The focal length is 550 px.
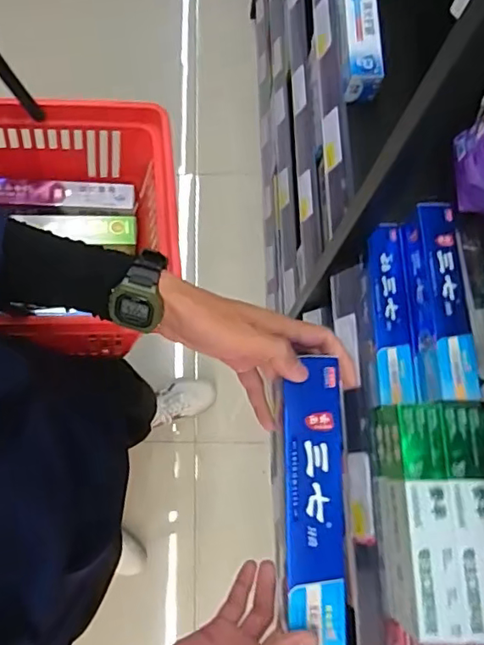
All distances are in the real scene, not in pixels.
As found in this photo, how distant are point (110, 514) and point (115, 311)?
0.257m

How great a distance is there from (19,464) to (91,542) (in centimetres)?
17.0

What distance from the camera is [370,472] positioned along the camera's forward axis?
693 mm

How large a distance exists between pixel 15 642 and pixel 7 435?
15.7cm

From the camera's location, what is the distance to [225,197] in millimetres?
1837

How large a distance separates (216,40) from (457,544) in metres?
1.911

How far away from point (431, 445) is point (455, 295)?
6.63 inches

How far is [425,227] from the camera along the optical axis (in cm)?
66.7

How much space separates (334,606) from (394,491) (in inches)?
9.17

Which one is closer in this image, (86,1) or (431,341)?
(431,341)

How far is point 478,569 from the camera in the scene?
1.886 ft

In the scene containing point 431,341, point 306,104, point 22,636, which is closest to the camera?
point 22,636

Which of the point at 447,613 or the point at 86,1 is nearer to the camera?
the point at 447,613

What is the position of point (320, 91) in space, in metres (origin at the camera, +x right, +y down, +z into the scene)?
(0.135, -0.424, 1.017)

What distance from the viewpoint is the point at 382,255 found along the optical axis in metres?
0.709

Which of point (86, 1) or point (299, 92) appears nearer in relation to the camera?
point (299, 92)

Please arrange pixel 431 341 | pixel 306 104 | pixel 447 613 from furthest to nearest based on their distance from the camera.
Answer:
pixel 306 104
pixel 431 341
pixel 447 613

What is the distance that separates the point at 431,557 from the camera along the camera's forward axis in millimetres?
573

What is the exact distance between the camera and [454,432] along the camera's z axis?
61.2cm

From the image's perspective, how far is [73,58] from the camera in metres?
1.926

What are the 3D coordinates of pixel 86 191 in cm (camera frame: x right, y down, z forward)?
(-21.0, -17.5, 69.8)

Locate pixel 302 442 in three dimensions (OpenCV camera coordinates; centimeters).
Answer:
(4.0, 8.6, 41.1)

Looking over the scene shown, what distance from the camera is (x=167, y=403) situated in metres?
1.395
